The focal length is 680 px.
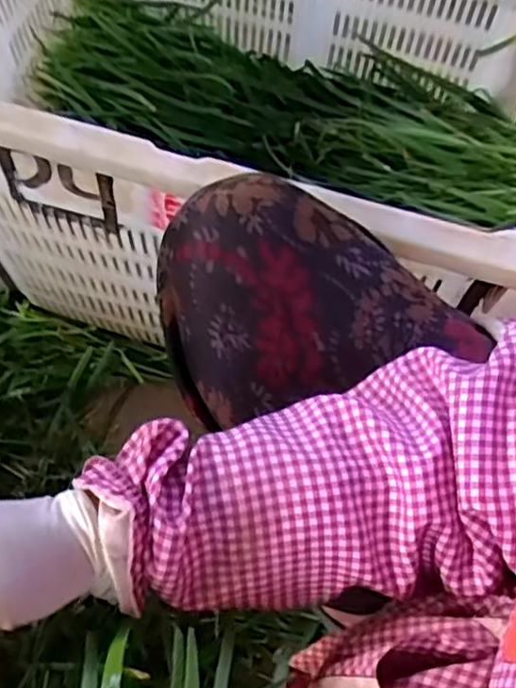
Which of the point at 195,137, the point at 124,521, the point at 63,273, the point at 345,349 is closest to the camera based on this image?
the point at 124,521

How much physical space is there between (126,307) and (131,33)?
13.77 inches

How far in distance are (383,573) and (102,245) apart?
1.286 ft

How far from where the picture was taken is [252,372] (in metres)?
0.389

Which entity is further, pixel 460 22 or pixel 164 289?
pixel 460 22

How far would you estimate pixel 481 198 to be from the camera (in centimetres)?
72.3

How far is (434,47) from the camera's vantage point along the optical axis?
0.866 m

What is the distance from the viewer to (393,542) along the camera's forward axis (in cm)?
32.8

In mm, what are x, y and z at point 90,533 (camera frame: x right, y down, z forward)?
(-72, 83, 281)

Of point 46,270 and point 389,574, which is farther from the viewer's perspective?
point 46,270

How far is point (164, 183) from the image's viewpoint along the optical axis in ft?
1.522

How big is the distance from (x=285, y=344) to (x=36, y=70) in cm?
58.4

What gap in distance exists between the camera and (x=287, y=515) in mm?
311

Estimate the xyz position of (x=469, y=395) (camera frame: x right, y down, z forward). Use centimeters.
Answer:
(9.9, 2.6, 31.9)

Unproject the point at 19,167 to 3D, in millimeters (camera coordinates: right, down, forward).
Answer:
(-183, -132, 532)

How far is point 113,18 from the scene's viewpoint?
0.844 metres

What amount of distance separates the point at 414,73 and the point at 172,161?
549 millimetres

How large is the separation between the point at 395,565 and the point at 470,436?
2.98 inches

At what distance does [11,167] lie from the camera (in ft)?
1.745

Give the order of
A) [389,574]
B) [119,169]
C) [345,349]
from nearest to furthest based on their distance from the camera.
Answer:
[389,574] → [345,349] → [119,169]

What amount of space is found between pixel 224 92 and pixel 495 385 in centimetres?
61.9

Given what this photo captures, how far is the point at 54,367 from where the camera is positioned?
765mm
